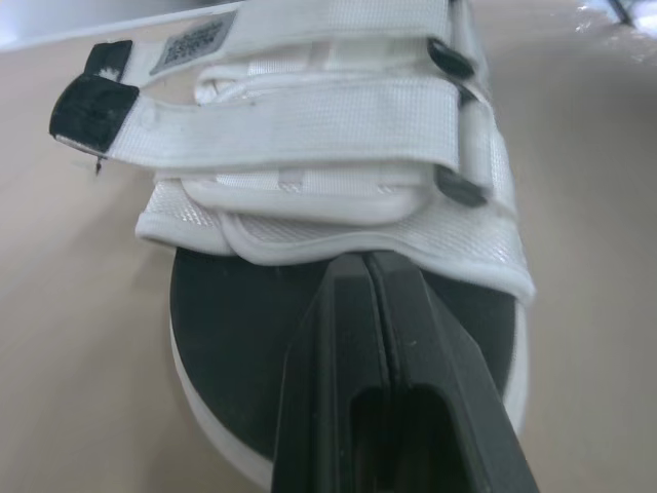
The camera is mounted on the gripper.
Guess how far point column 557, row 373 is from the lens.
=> Estimated at 9.5 cm.
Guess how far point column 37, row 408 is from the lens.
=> Estimated at 10.7 cm.
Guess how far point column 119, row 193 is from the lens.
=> Estimated at 18.9 cm.
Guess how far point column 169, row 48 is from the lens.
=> Estimated at 15.7 cm.
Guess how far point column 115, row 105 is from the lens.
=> Estimated at 12.2 cm.
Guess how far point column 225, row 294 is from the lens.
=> Estimated at 10.8 cm.
